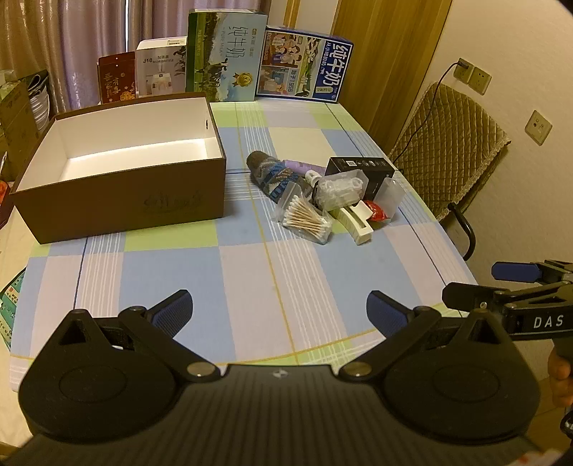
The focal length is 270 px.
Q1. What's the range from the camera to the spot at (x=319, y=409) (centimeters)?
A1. 4.7 centimeters.

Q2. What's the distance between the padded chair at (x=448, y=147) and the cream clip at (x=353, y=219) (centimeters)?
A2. 71.9 centimeters.

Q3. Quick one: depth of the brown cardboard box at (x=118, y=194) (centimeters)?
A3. 31.8 centimeters.

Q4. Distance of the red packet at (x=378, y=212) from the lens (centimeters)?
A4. 45.8 centimeters.

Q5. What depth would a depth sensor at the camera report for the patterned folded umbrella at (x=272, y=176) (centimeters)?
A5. 45.1 centimeters.

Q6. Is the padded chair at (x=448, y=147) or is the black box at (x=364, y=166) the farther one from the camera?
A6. The padded chair.

